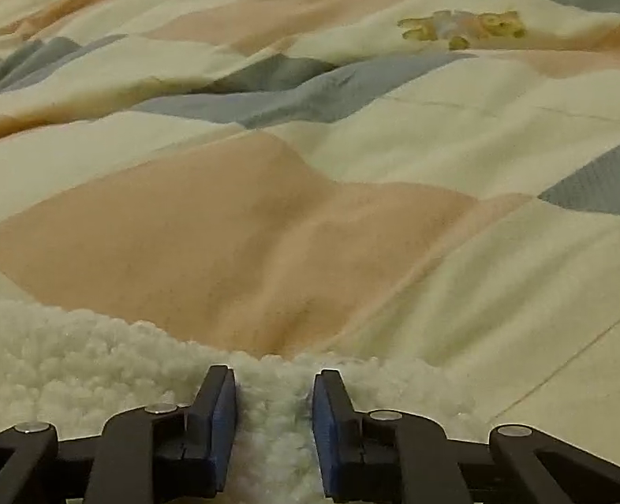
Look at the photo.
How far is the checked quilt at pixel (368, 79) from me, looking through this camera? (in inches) 12.4in
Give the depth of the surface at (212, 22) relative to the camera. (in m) 0.420m
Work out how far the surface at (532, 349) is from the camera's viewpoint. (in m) 0.164m
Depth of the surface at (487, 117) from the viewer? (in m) 0.264m
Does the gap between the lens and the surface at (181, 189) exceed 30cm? No
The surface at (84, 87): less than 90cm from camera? Yes
